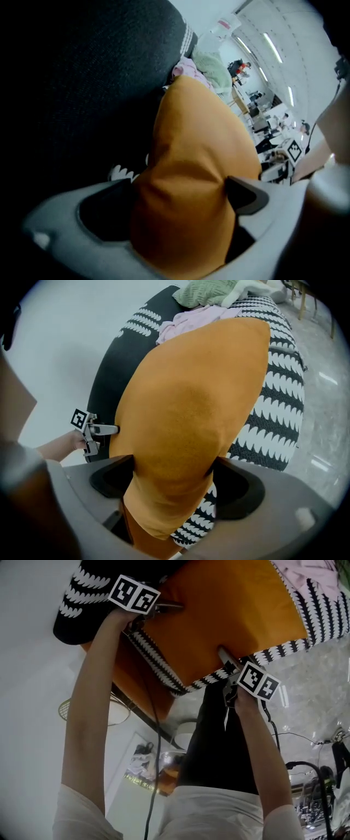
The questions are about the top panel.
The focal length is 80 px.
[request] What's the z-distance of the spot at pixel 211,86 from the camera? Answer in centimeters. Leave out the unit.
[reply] 55.1
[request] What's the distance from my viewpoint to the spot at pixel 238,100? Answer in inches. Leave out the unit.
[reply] 60.8
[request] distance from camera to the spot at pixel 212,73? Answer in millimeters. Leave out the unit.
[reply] 553
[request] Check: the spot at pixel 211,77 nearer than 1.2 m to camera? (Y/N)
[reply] Y.
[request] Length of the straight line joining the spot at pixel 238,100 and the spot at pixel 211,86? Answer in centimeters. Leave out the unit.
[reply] 157.1
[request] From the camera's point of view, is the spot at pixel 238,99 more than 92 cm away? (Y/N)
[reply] Y.
